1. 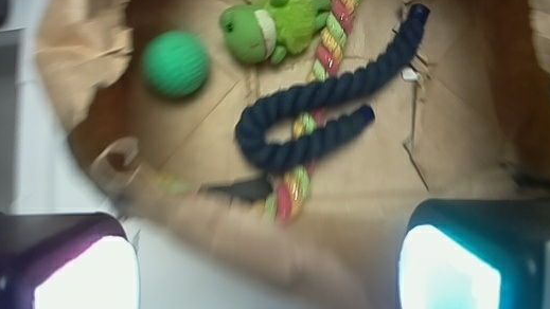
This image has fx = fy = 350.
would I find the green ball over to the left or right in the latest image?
left
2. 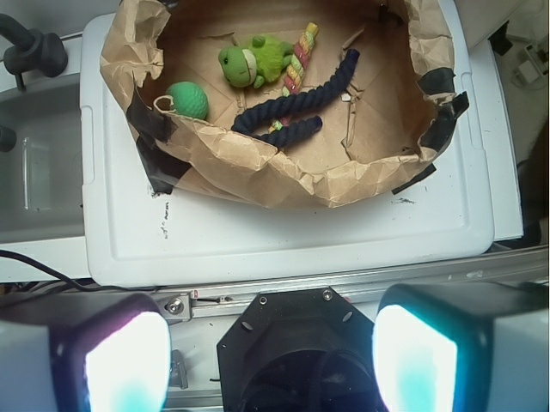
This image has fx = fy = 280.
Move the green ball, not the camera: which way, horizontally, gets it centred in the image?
right
